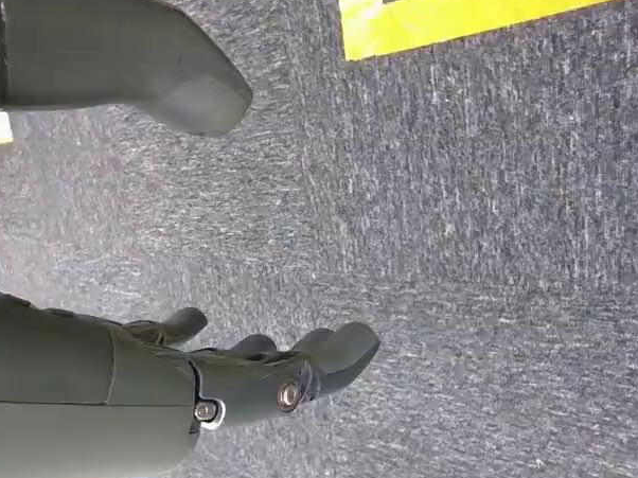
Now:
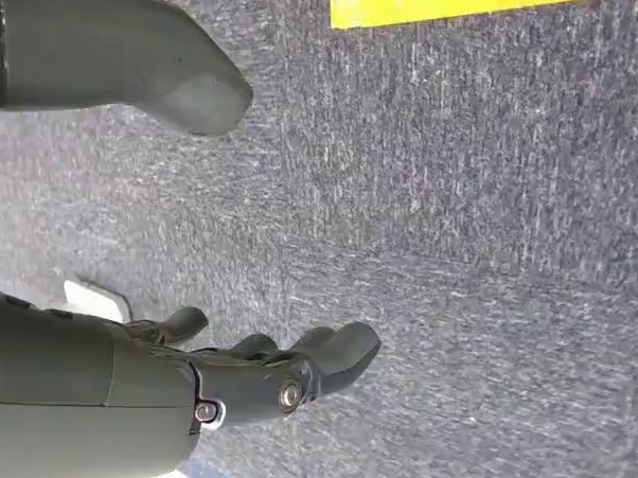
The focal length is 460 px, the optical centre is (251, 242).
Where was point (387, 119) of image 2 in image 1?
[411, 143]
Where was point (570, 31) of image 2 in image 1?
[596, 34]
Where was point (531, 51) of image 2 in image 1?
[556, 59]
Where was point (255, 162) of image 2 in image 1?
[278, 201]
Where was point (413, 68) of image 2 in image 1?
[434, 89]
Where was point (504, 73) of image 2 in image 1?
[531, 84]
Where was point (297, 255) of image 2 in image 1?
[327, 293]
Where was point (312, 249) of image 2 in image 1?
[343, 285]
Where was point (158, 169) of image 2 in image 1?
[179, 217]
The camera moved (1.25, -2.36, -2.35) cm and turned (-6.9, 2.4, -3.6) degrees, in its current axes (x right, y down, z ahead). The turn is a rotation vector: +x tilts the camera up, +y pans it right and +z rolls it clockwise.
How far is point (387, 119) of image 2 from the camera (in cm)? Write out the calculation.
In image 1: (411, 143)
Lens distortion: small
Without the rotation = (411, 143) rotated by (6.9, -2.4, 3.6) degrees = (402, 95)
Parallax in y = 95 - 119 = -24 px
Pixels from centre = 95 - 242 = -147 px
Depth = (focal length * move down - pixels from centre * move ahead) / parallax = (460 * (-2.36) - (-147) * (-2.35)) / (-24) = (-1085.6 - 345.45) / (-24) = -1431.05 / (-24) = 59.6 cm
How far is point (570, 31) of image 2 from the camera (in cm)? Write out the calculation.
In image 1: (596, 34)
Lens distortion: small
Without the rotation = (596, 34) rotated by (6.9, -2.4, 3.6) degrees = (601, -6)
Parallax in y = -6 - 31 = -37 px
Pixels from centre = -6 - 242 = -248 px
Depth = (focal length * move down - pixels from centre * move ahead) / parallax = (460 * (-2.36) - (-248) * (-2.35)) / (-37) = (-1085.6 - 582.8) / (-37) = -1668.4 / (-37) = 45.1 cm
